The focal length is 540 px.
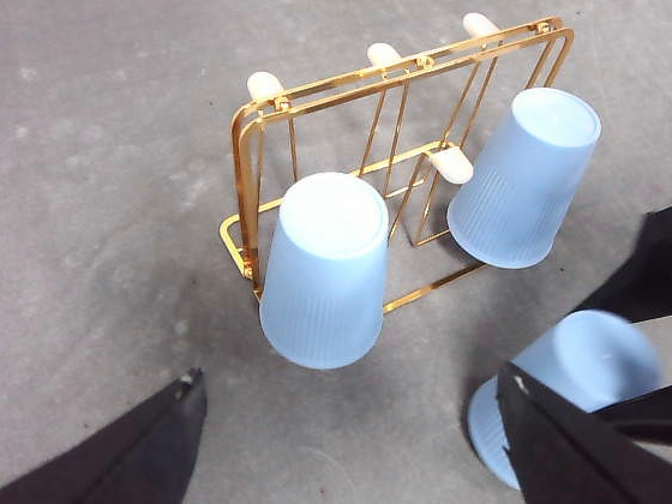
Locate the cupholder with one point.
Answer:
[321, 90]

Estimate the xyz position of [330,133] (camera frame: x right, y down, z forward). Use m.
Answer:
(-0.005, -0.111, 0.512)

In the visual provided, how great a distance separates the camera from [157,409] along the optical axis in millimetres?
102

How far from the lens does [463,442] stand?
0.379 metres

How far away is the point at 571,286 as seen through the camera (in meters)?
0.455

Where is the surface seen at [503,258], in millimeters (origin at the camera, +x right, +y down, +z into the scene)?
(123, 5, 398)

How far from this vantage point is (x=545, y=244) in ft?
1.292

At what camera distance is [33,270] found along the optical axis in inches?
16.16

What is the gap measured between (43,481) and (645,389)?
0.270m

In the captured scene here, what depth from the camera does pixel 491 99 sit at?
0.563 m

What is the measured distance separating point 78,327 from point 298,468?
0.183 meters

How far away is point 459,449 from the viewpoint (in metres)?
0.377

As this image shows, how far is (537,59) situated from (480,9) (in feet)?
0.310

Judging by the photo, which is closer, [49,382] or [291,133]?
[291,133]

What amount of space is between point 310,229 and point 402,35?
402 millimetres

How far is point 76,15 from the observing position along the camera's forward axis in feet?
1.815

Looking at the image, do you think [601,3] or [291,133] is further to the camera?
[601,3]

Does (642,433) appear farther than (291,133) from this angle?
No
